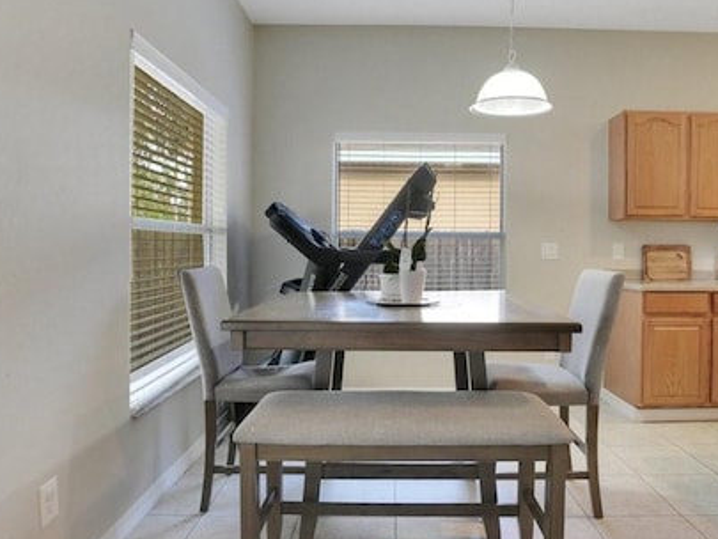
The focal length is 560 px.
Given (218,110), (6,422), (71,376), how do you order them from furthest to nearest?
1. (218,110)
2. (71,376)
3. (6,422)

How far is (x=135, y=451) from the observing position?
2.29 meters

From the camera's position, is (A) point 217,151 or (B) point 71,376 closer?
(B) point 71,376

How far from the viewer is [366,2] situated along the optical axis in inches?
142

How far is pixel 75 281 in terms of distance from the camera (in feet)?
6.03

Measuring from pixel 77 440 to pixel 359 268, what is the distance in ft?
5.06

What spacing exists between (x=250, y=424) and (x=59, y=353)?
2.07 feet

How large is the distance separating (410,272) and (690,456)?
1.98m

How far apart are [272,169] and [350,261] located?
1.49 m

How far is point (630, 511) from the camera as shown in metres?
2.29

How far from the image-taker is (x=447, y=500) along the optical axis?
2.39 metres

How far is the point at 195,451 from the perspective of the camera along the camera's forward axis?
300 cm

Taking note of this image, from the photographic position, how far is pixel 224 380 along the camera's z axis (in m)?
2.37

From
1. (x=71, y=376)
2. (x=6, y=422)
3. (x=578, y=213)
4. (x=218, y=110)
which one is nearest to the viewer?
(x=6, y=422)

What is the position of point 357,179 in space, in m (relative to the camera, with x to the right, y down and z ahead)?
(0.00, -0.66, 4.11)

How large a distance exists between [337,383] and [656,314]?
2.13 meters

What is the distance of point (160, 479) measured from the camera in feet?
8.30

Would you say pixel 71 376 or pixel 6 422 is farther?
pixel 71 376

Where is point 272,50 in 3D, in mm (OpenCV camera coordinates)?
(-615, -1581, 4060)

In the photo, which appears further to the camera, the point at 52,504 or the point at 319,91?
the point at 319,91

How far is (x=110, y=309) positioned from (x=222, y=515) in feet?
3.14

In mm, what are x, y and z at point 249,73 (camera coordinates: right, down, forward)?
(-758, -1373, 3956)

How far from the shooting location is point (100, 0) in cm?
194
